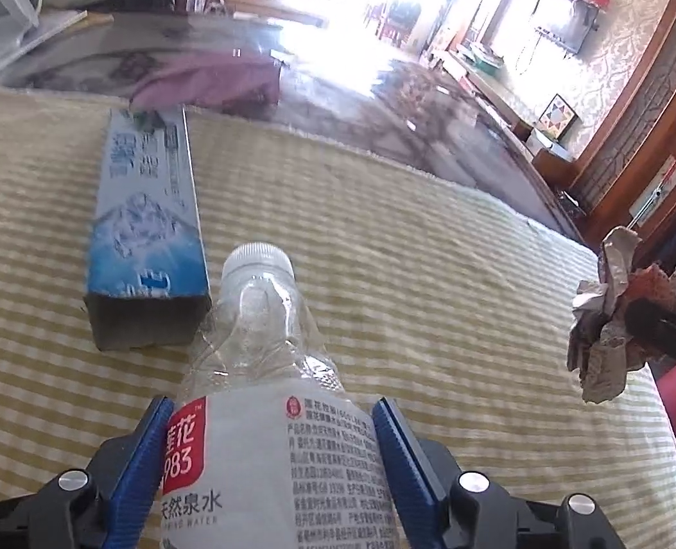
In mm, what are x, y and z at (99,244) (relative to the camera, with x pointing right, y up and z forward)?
(-93, 14, 137)

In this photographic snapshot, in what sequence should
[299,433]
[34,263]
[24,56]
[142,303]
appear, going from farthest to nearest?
[24,56] > [34,263] > [142,303] > [299,433]

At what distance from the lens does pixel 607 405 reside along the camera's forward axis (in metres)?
0.24

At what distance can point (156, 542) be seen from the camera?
0.349 feet

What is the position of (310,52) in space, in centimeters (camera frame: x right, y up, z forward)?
(-2.8, 32.6, 52.0)

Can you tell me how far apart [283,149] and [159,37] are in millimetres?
308

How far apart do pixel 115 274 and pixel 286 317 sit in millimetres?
67

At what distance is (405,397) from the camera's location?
18.7 centimetres

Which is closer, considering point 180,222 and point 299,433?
point 299,433

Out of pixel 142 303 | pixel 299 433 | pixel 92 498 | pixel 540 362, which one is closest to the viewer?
pixel 92 498

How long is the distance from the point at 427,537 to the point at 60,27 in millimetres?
626

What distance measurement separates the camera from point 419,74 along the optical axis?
635mm

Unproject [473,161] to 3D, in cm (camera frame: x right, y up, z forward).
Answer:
(15.9, 13.0, 43.0)

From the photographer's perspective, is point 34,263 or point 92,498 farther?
point 34,263

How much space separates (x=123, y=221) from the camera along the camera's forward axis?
0.490ft

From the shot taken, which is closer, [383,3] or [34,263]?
[34,263]

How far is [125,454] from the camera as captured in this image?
76mm

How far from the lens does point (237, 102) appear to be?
1.031 ft

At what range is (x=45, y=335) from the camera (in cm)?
13.8

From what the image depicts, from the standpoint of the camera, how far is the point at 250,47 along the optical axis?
462 mm

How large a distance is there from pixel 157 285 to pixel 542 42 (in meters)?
4.00

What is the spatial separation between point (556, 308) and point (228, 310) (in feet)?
0.89

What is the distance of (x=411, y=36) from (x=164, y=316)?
5453 millimetres
